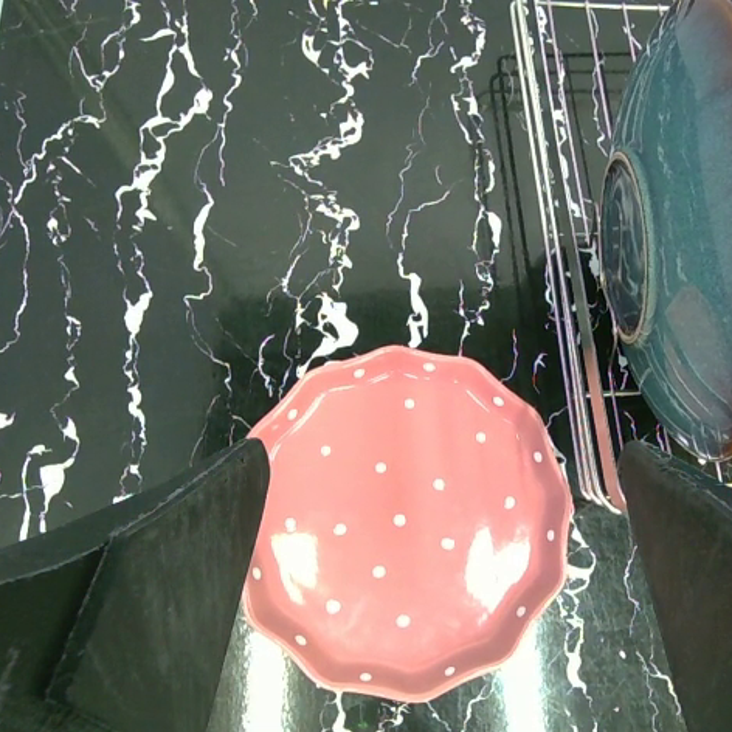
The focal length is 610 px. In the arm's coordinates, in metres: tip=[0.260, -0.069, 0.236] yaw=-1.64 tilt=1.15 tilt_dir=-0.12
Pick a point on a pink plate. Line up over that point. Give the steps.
Pink plate: at (408, 562)
Going straight down, the gripper lands at: (411, 512)
Offset right in the picture ≈ 0.000 m
Offset up in the picture ≈ -0.028 m
Picture right, in the arm's axes = (cos(yaw), sin(yaw)) = (cos(-1.64), sin(-1.64)) = (-0.069, -0.998)
Picture up, in the arm's axes = (-sin(yaw), cos(yaw)) = (0.998, -0.069)
Move = offset right × picture right + offset up × picture up = 0.000 × (-0.069, -0.998) + (-0.028) × (0.998, -0.069) = (-0.028, 0.002) m
New position = tip + move = (0.260, -0.069) + (-0.028, 0.002) = (0.232, -0.067) m
Length of the move = √((-0.028)² + 0.002²) = 0.028 m
Already lined up (within 0.02 m)? 0.028 ≥ 0.02, so no
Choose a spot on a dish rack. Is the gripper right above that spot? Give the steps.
Dish rack: at (566, 70)
Going straight down, the gripper lands at: (411, 512)
Offset right in the picture ≈ 0.109 m
Offset up in the picture ≈ 0.336 m
Picture right, in the arm's axes = (cos(yaw), sin(yaw)) = (cos(-1.64), sin(-1.64)) = (-0.069, -0.998)
Picture up, in the arm's axes = (-sin(yaw), cos(yaw)) = (0.998, -0.069)
Move = offset right × picture right + offset up × picture up = 0.109 × (-0.069, -0.998) + 0.336 × (0.998, -0.069) = (0.328, -0.132) m
New position = tip + move = (0.260, -0.069) + (0.328, -0.132) = (0.588, -0.201) m
Length of the move = √(0.328² + (-0.132)²) = 0.354 m
Lined up (within 0.02 m)? 0.354 ≥ 0.02, so no
